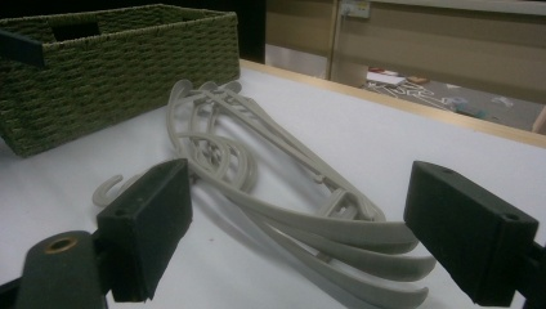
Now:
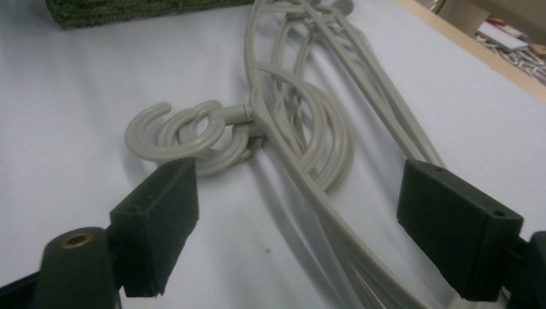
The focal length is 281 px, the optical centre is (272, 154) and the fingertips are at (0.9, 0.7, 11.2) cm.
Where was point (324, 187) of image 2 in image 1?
[239, 187]
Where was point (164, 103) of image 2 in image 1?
[116, 175]
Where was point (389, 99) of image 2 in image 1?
[280, 134]
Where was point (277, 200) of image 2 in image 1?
[212, 210]
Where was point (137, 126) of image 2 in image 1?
[100, 193]
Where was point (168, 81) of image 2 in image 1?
[115, 165]
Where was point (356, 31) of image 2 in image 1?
[244, 99]
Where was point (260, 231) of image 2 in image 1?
[204, 230]
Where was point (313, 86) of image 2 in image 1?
[222, 137]
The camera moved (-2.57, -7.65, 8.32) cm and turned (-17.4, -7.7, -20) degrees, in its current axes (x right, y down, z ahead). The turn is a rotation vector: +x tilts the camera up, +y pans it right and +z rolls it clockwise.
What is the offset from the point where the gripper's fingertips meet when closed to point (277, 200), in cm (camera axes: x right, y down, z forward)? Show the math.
Same point in image 1: (212, 210)
Lens distortion: small
Without the rotation = (212, 210) rotated by (17.4, 7.7, 20) degrees = (250, 108)
Disparity in y = 108 − 200 = -92 px
Pixels from centre = 108 − 154 = -46 px
Depth = (focal length × move down − pixels from centre × move ahead) ÷ disparity = (281 × (-7.65) − (-46) × 8.32) ÷ (-92) = (-2149.65 − (-382.72)) ÷ (-92) = -1766.93 ÷ (-92) = 19.2 cm
Right of the camera = (x − centre x) × depth ÷ focal length = (277 − 272) × 19.2 ÷ 281 = 0.3 cm
Down from the camera = (y − centre y) × depth ÷ focal length = (200 − 154) × 19.2 ÷ 281 = 3.1 cm
Offset = (right, down, depth) − fingertips = (0.3, 3.1, 19.2) − (0.9, 0.7, 11.2) = (-0.6, 2.4, 8.0) cm
Is that point where the fingertips would close? no
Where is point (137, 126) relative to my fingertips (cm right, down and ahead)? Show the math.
Same point in image 1: (100, 193)
Lens distortion: small
Without the rotation = (100, 193) rotated by (17.4, 7.7, 20) degrees = (155, 56)
Disparity in y = 56 − 126 = -70 px
Pixels from centre = 56 − 154 = -98 px
Depth = (focal length × move down − pixels from centre × move ahead) ÷ disparity = (281 × (-7.65) − (-98) × 8.32) ÷ (-70) = (-2149.65 − (-815.36)) ÷ (-70) = -1334.29 ÷ (-70) = 19.1 cm
Right of the camera = (x − centre x) × depth ÷ focal length = (137 − 272) × 19.1 ÷ 281 = -9.2 cm
Down from the camera = (y − centre y) × depth ÷ focal length = (126 − 154) × 19.1 ÷ 281 = -1.9 cm
Offset = (right, down, depth) − fingertips = (-9.2, -1.9, 19.1) − (0.9, 0.7, 11.2) = (-10.1, -2.6, 7.9) cm
Is that point where the fingertips would close? no
